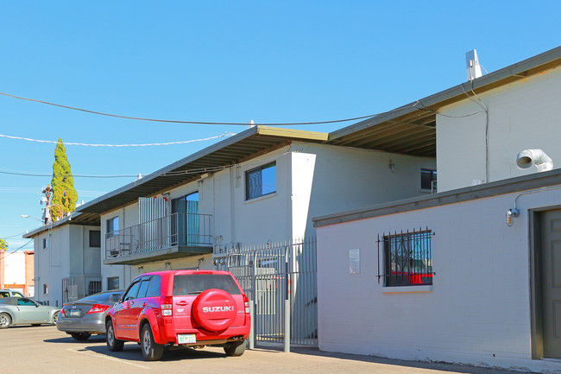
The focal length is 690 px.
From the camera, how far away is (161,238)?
24594 mm

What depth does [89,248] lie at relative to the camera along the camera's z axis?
39062 mm

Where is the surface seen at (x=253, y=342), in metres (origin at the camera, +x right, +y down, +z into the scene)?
(-0.59, 3.36, 14.89)

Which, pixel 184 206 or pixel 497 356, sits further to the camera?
pixel 184 206

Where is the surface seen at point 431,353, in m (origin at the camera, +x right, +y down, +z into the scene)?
(2.56, 2.81, 11.64)

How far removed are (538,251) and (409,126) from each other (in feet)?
27.0

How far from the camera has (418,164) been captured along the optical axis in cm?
2180

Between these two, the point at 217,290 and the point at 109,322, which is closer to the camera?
the point at 217,290

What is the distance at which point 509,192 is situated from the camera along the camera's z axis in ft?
34.6

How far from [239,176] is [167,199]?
6.27 meters

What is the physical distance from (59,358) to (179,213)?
11.0 metres

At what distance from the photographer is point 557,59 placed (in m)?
12.9

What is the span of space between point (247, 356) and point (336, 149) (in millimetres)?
8551

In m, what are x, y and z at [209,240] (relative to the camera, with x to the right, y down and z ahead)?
(-2.42, 1.82, 23.38)

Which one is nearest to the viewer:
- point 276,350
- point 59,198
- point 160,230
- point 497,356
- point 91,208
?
point 497,356

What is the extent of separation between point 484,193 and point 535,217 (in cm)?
101

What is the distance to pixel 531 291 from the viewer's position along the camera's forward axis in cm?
1005

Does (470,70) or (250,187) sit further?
(250,187)

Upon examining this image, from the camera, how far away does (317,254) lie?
48.9 feet

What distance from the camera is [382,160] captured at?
21.2 metres

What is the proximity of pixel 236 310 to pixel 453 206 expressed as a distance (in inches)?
164

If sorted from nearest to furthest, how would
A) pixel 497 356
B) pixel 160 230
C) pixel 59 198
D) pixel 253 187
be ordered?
pixel 497 356
pixel 253 187
pixel 160 230
pixel 59 198

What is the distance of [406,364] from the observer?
11.4 m
